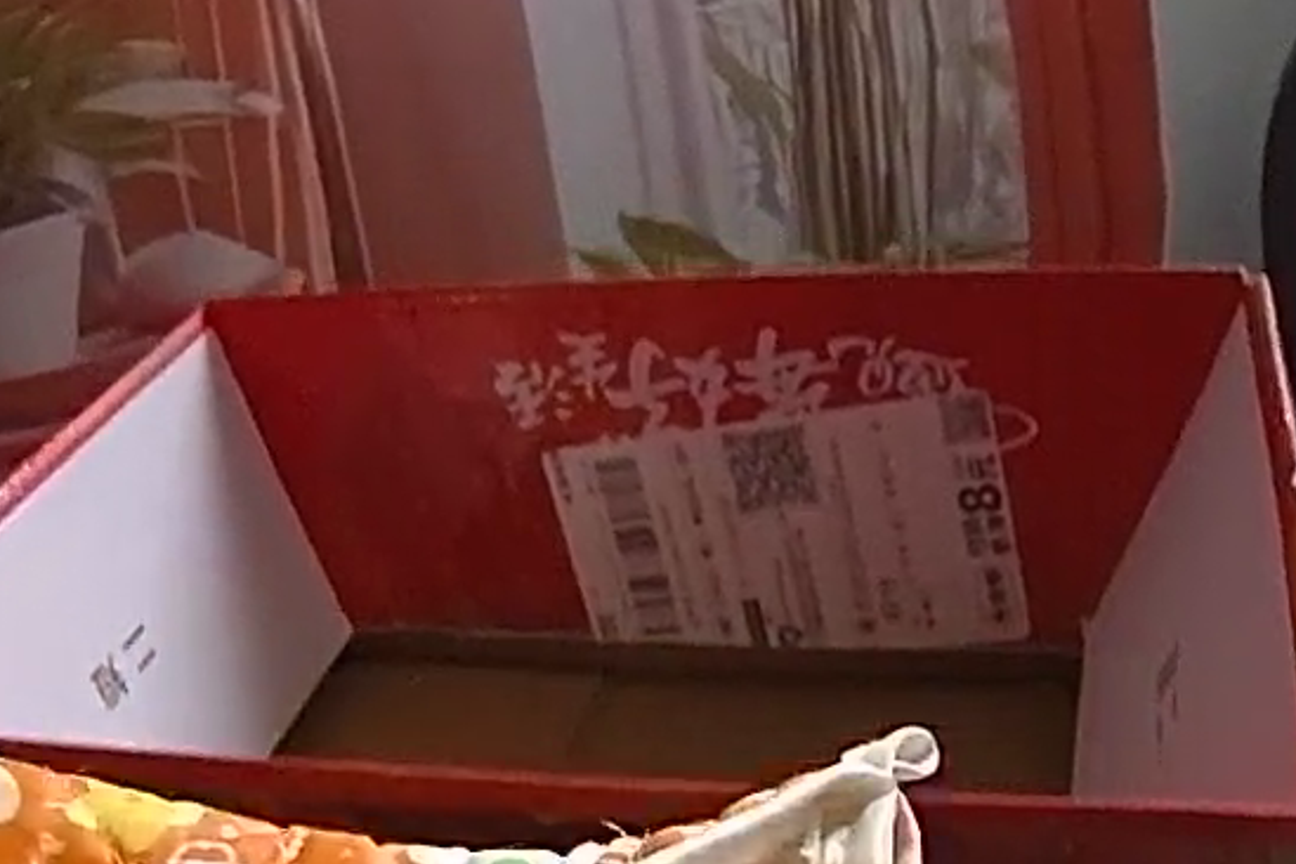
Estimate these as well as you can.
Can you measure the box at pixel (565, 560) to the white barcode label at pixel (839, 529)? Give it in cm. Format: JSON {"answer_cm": 8.5}
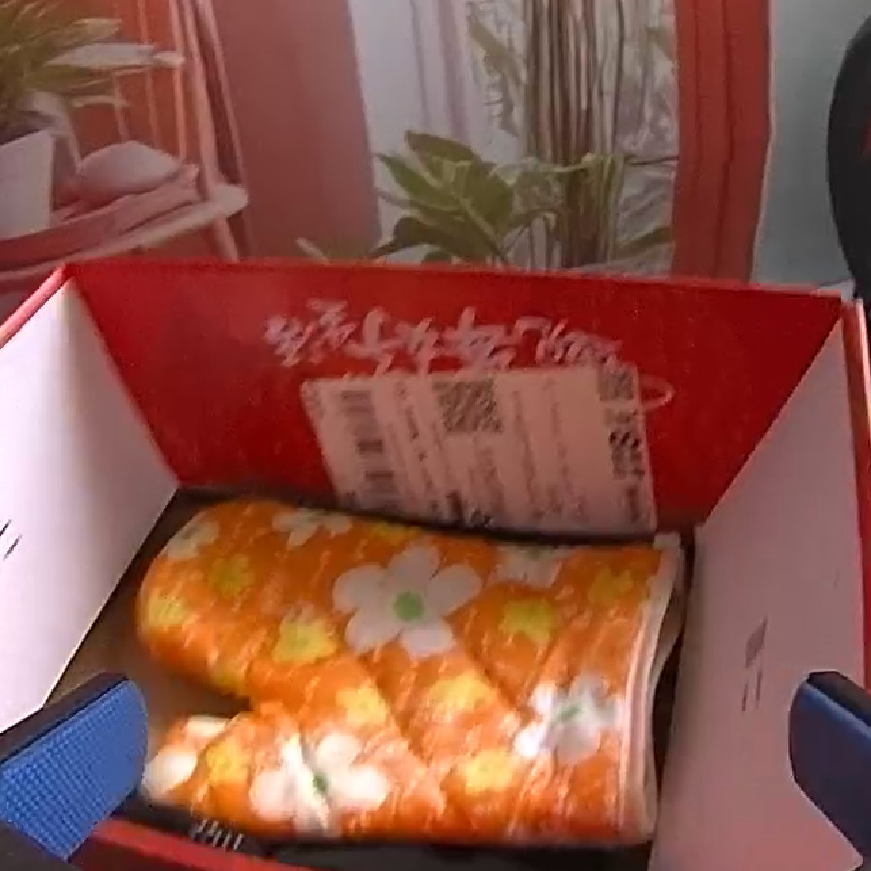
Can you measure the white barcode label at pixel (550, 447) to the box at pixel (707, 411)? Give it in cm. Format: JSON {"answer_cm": 6.1}
